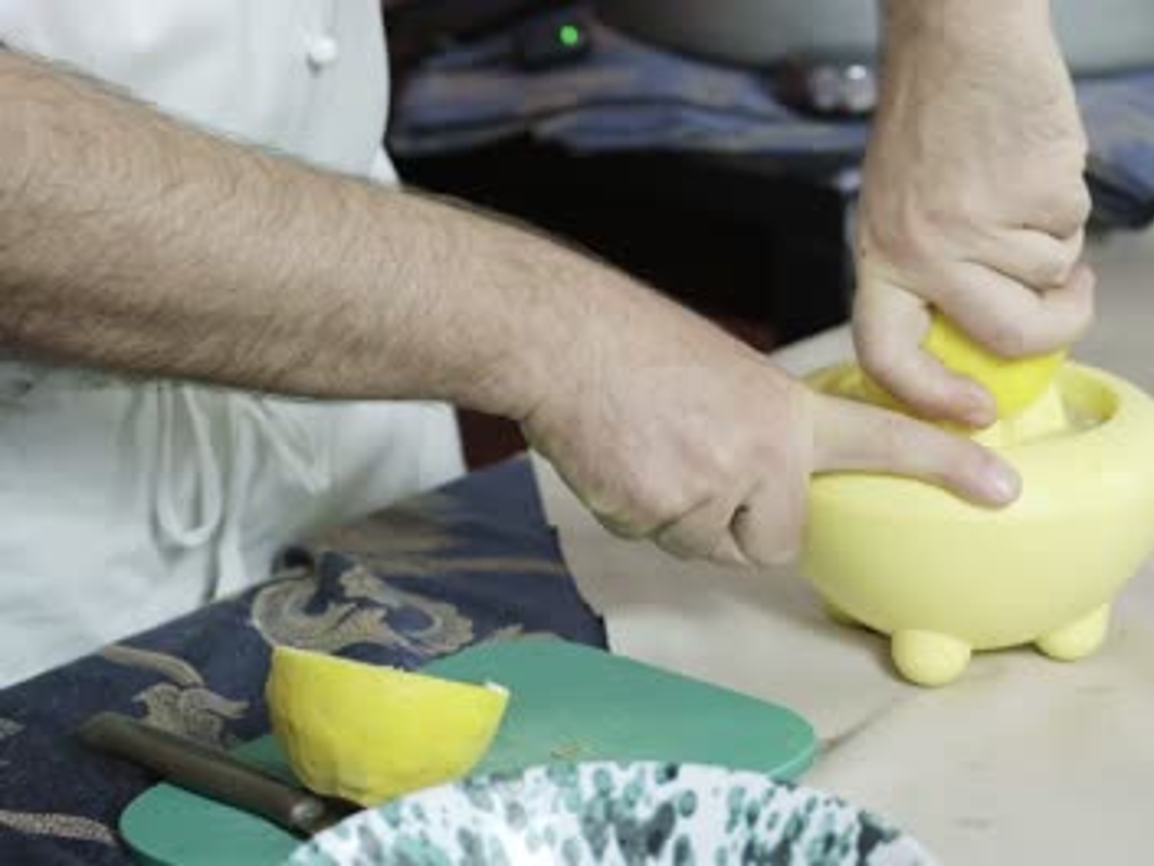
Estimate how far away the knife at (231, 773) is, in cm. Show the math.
Opposite edges: (85, 721), (333, 823)
Physical span parallel to the image plane: about 8.6 cm
Span in the image = sqrt((333 - 85)^2 + (823 - 721)^2) = 268 px
Focal length: about 3760 px
Depth = focal length * physical span / span in the image = 3760 * 8.6 / 268 = 120.7 cm
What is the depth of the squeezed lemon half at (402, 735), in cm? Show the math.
Opposite edges: (265, 688), (498, 731)
Physical span parallel to the image plane: about 7.5 cm
Span in the image = sqrt((498 - 265)^2 + (731 - 688)^2) = 237 px
Depth = focal length * physical span / span in the image = 3760 * 7.5 / 237 = 119.0 cm
